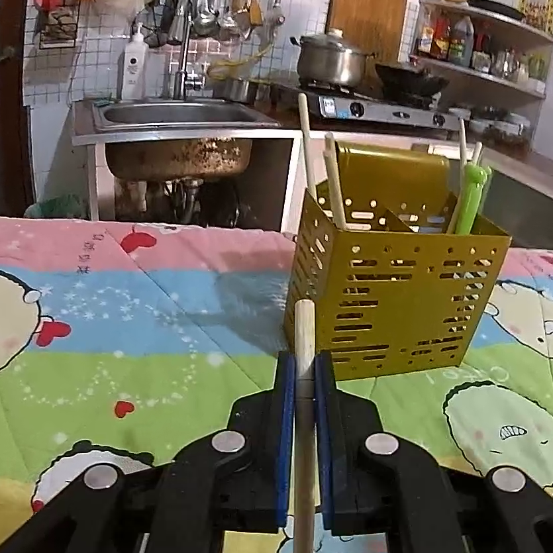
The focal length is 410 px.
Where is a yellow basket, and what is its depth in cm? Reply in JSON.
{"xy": [401, 291], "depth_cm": 28.3}
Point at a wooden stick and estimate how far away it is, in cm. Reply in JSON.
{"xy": [304, 309], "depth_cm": 13.4}
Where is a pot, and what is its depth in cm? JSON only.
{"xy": [330, 61], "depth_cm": 127.6}
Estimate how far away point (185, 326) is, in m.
0.33
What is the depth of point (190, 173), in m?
1.11
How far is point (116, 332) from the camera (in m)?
0.31
